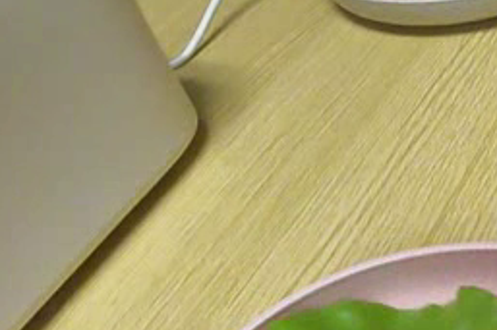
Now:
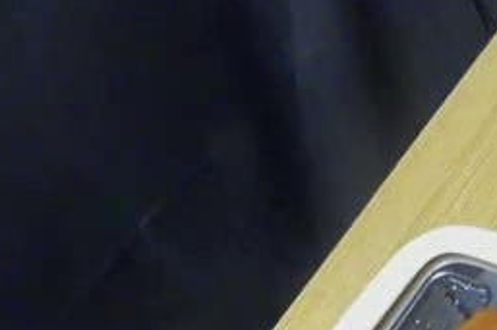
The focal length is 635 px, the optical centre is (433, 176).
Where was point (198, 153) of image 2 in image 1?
out of view
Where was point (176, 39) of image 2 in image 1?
out of view
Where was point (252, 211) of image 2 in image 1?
out of view
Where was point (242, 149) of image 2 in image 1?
out of view
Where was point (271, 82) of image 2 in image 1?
out of view
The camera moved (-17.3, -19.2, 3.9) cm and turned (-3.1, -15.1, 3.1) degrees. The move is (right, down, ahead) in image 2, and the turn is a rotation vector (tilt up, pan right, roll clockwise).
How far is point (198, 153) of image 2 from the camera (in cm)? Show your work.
Match in image 1: out of view, so can't triangulate
Depth by eye ~ 77.9 cm
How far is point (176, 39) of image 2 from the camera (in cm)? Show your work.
Match in image 1: out of view, so can't triangulate
Depth by eye ~ 72.4 cm
